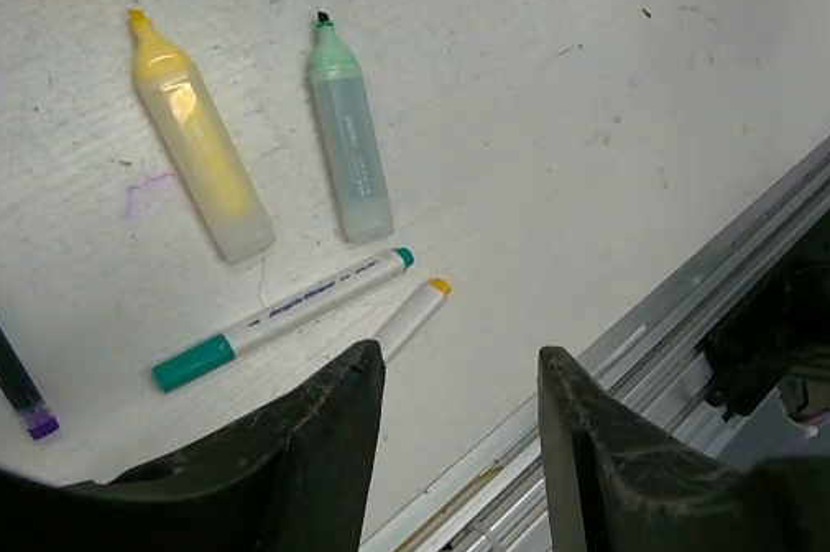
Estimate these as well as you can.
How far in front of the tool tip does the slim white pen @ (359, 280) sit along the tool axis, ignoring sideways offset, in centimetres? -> 10.7 centimeters ahead.
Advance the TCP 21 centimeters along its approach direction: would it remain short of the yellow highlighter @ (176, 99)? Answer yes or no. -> no
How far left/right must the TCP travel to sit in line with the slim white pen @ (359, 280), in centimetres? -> Looks like 5.1 centimeters left.
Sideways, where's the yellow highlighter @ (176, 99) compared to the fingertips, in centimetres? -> 11.4 centimeters left, approximately.
